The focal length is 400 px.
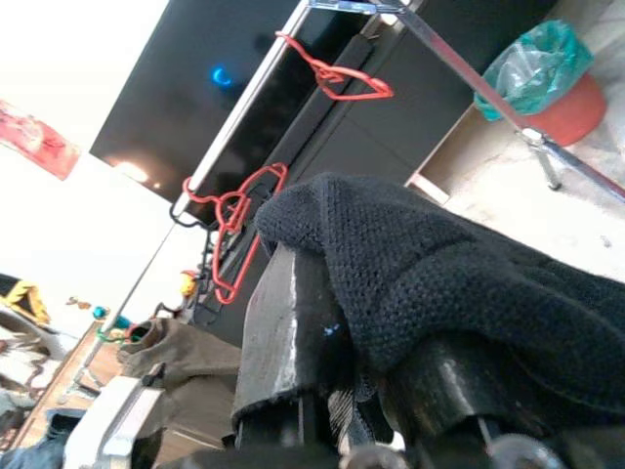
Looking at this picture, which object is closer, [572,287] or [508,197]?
[572,287]

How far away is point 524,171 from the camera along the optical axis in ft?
3.77

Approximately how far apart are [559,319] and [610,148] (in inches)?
44.73

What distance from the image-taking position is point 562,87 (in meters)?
0.89

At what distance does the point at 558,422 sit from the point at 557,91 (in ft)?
3.39

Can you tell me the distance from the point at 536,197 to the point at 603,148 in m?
0.18

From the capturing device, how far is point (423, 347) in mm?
56

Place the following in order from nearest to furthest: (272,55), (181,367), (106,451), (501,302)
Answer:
(501,302) → (106,451) → (272,55) → (181,367)

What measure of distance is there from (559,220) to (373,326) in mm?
1071

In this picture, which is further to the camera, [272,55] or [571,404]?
[272,55]

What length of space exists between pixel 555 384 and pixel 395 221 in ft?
0.12

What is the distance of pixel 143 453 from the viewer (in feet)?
0.56

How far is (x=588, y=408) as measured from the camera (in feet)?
0.21

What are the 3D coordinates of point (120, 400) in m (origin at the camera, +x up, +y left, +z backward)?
(-0.076, 0.085, -0.174)

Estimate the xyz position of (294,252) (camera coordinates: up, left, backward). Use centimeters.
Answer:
(-0.4, 0.3, -6.5)

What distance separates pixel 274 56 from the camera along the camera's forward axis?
2.193ft

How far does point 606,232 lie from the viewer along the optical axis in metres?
0.85

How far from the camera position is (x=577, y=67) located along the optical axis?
2.903 ft

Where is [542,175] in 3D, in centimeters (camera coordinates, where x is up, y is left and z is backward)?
(14.5, -62.7, -107.9)

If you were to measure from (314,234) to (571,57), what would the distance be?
1.08m

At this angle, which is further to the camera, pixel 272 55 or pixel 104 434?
pixel 272 55

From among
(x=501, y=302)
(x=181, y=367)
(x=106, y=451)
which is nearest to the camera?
(x=501, y=302)

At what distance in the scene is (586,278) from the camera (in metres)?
0.08
